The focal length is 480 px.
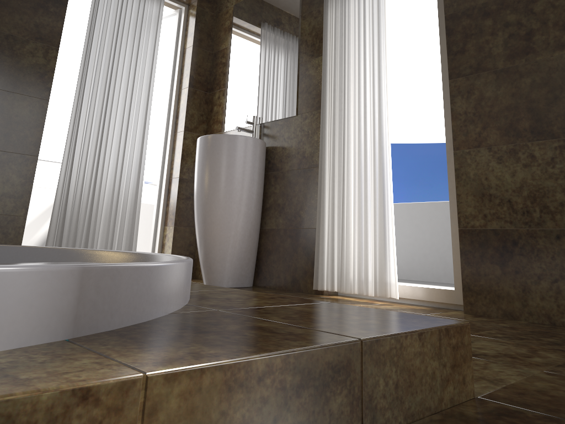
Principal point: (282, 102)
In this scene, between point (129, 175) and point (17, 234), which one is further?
point (129, 175)

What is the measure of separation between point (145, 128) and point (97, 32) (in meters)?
0.73

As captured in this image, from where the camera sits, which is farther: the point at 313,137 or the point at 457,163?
the point at 313,137

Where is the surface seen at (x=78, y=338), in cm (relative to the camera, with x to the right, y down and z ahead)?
(-25, 29, 59)

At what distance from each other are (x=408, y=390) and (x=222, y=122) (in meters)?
3.05

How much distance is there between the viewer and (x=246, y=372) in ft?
1.72

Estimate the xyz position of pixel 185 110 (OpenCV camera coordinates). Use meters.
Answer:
(-0.76, 0.06, 3.73)

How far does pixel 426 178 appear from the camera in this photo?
1630 cm

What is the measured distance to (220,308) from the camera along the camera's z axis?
930mm

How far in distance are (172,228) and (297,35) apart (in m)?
1.66

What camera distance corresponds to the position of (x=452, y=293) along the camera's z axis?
222cm

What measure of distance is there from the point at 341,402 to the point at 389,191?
1908 millimetres

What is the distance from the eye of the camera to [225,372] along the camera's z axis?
51 centimetres

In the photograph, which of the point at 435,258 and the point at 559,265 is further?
the point at 435,258

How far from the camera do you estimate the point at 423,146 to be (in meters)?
16.6

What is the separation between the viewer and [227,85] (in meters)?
3.75

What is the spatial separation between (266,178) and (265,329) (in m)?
2.46

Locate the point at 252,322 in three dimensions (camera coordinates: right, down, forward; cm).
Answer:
(-5, 36, 78)

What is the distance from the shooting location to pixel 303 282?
2740 millimetres

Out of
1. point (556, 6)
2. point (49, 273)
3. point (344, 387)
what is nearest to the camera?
point (49, 273)

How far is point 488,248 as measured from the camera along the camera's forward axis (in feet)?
6.74

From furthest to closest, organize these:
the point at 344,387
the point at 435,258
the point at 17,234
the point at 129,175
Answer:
the point at 435,258 > the point at 129,175 > the point at 17,234 > the point at 344,387

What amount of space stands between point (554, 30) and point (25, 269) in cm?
217
